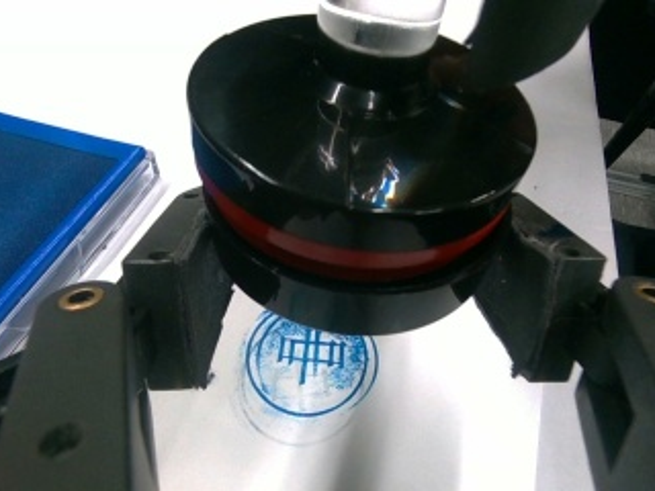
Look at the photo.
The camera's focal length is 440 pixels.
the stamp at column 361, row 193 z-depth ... 5.6 cm
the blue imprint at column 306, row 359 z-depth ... 14.3 cm
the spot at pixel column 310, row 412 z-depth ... 13.3 cm
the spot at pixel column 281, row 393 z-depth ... 13.6 cm
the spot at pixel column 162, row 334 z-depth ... 7.3 cm
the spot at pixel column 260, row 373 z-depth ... 14.0 cm
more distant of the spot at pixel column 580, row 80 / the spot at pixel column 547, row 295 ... the spot at pixel column 580, row 80
